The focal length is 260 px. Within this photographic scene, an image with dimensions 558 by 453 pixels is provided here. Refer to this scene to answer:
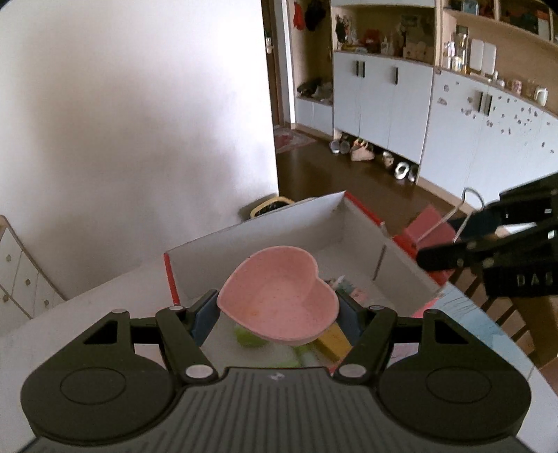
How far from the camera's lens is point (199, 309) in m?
0.107

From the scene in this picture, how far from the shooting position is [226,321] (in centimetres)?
33.6

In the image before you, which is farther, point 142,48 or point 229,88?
point 229,88

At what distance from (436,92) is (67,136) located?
6.478 feet

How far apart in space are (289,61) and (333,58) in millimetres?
585

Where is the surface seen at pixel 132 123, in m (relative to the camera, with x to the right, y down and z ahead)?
(-0.516, -0.388, 0.772)

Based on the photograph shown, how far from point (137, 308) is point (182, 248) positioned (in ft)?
0.504

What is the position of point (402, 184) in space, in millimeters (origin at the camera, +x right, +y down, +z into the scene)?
(980, -366, 1835)

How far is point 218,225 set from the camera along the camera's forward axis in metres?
1.261

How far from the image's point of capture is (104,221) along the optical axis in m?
0.897

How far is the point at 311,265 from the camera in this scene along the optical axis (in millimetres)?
155

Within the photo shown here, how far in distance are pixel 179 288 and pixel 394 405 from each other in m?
0.312

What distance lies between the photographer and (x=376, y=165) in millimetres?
2080

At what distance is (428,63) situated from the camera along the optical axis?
1239mm

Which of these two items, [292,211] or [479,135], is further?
[479,135]

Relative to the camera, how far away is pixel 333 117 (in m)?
2.227

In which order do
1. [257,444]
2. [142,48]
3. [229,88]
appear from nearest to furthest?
[257,444] < [142,48] < [229,88]

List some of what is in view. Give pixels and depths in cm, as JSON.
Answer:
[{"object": "red cardboard box", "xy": [272, 223], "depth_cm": 34.6}, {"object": "pink heart-shaped bowl", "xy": [279, 296], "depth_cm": 14.4}, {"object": "yellow block", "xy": [334, 343], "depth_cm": 26.7}]
